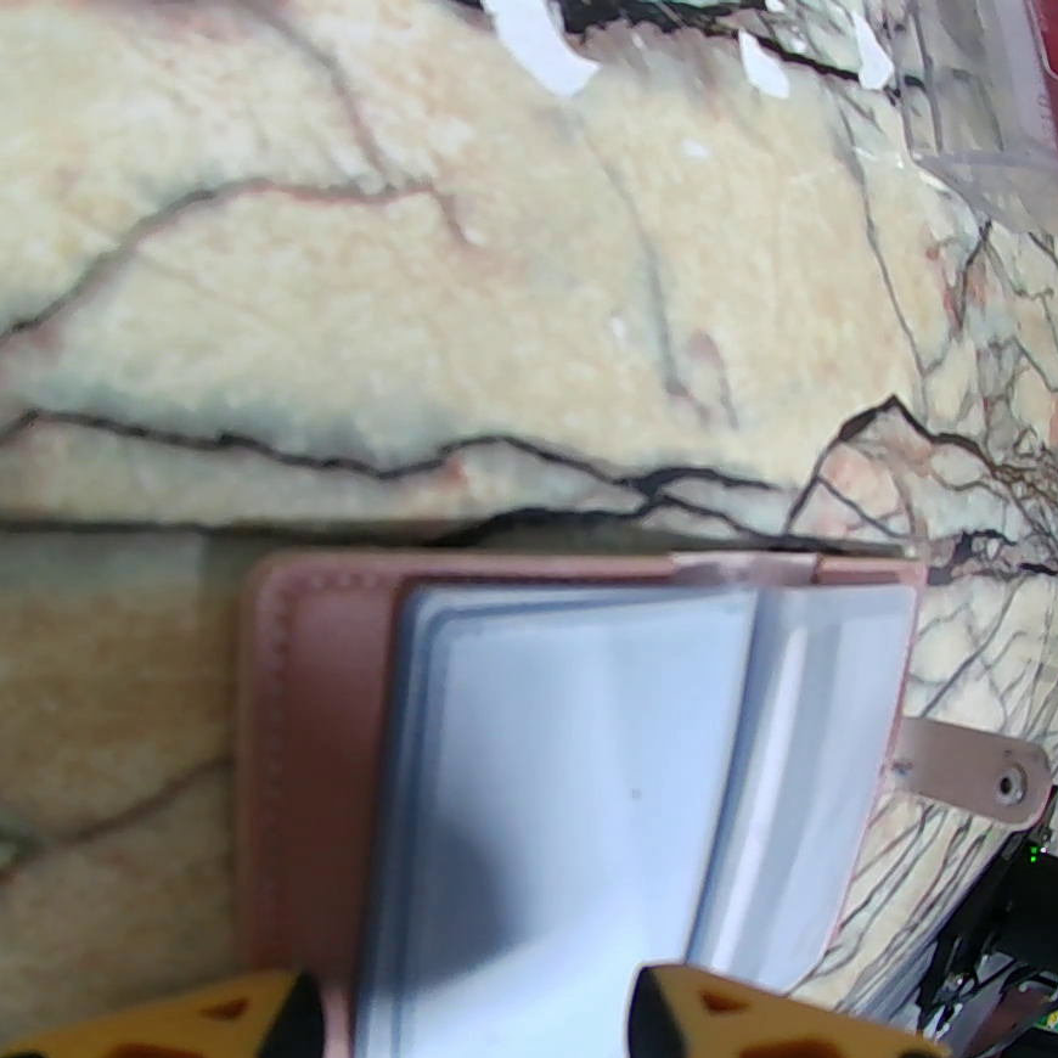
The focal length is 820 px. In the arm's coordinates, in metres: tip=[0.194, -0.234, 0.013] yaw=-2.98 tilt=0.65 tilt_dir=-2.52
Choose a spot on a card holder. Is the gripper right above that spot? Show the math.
Card holder: at (313, 755)
Spot straight below the gripper: (417, 963)
Offset right in the image ≈ -0.009 m
Offset up in the image ≈ 0.030 m
Image right, in the arm's axes = (cos(yaw), sin(yaw)) = (cos(-2.98), sin(-2.98)) = (-0.987, -0.161)
Image up, in the arm's axes = (-sin(yaw), cos(yaw)) = (0.161, -0.987)
Move = offset right * image right + offset up * image up = -0.009 * (-0.987, -0.161) + 0.030 * (0.161, -0.987) = (0.014, -0.028) m
Goal = tip + move = (0.194, -0.234) + (0.014, -0.028) = (0.208, -0.262) m
Length of the move = sqrt(0.014^2 + (-0.028)^2) = 0.031 m
Lined up (within 0.02 m)? 0.031 >= 0.02, so no
